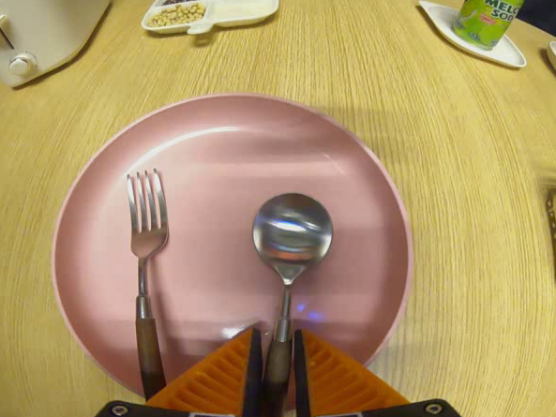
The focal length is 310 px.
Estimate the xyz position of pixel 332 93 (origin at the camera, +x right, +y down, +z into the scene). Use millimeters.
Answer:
(44, -108, 233)

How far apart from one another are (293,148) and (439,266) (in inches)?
5.11

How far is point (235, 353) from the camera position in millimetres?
120

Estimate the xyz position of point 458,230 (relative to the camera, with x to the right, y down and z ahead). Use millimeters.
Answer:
(123, 17, 184)

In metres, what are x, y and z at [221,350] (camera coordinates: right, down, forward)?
(-0.025, 0.071, 0.120)

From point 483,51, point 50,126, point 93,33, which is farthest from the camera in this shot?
point 93,33

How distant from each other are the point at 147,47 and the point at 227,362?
0.334 meters

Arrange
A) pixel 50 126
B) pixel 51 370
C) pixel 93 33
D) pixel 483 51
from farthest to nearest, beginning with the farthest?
pixel 93 33
pixel 483 51
pixel 50 126
pixel 51 370

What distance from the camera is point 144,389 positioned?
0.113 metres

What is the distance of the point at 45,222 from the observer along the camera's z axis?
0.183 metres

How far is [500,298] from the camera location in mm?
163

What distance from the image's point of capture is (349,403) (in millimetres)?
80

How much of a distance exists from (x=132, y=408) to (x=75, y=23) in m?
0.397

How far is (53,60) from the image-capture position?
232 mm

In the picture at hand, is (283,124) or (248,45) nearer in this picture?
(283,124)

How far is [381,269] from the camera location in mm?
163

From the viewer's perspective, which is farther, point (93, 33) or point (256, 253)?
point (93, 33)

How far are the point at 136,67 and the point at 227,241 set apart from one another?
226 millimetres

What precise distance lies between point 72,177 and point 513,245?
1.107 ft

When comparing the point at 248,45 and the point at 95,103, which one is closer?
the point at 95,103

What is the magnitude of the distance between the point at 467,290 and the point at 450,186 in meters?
0.085

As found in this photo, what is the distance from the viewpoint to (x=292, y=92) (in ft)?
0.763

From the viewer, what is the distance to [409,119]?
0.222 meters
